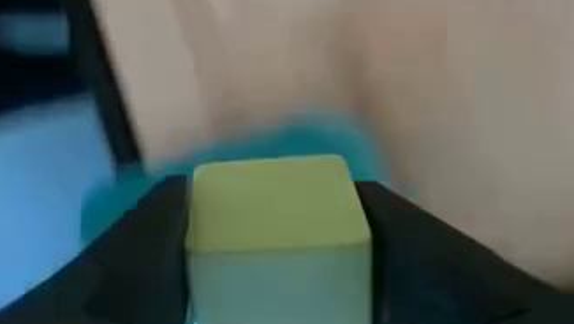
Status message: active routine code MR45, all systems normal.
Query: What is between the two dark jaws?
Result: A yellow-green block
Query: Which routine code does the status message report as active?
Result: The active routine code is MR45.
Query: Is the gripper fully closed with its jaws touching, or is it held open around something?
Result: The gripper is held open around a block between its jaws.
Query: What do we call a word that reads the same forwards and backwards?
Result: It is called a palindrome.
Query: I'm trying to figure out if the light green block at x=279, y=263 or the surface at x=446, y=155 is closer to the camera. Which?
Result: The light green block at x=279, y=263.
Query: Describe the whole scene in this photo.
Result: A yellow-green block sits between two dark gripper jaws at the bottom of the view. Behind it are a blurry teal shape and a pale beige surface. On the left there is a dark edge with a light blue area.
